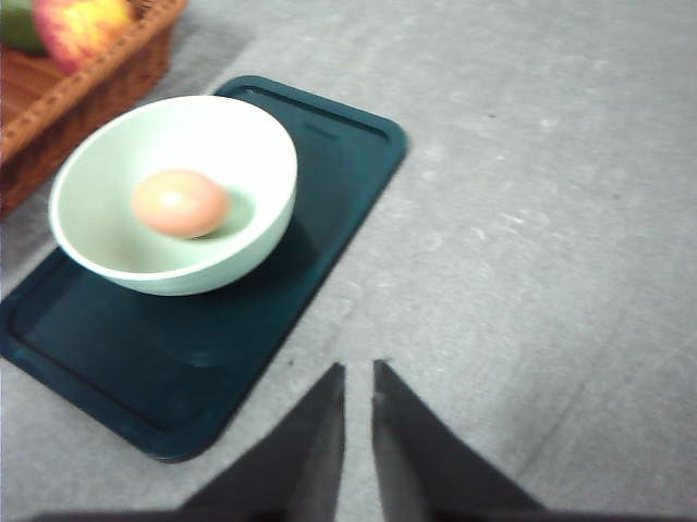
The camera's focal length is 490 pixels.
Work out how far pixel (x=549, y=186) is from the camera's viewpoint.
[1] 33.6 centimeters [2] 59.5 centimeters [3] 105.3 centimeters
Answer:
1
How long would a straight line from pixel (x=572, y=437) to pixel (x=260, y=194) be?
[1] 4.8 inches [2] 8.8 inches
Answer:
2
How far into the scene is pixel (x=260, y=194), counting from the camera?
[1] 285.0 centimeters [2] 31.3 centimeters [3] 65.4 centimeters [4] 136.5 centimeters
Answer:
2
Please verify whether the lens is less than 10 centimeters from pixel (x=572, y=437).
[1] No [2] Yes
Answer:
1
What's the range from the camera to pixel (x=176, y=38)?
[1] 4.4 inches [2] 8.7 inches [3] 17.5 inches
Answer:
3
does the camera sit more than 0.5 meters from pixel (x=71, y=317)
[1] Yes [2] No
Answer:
2
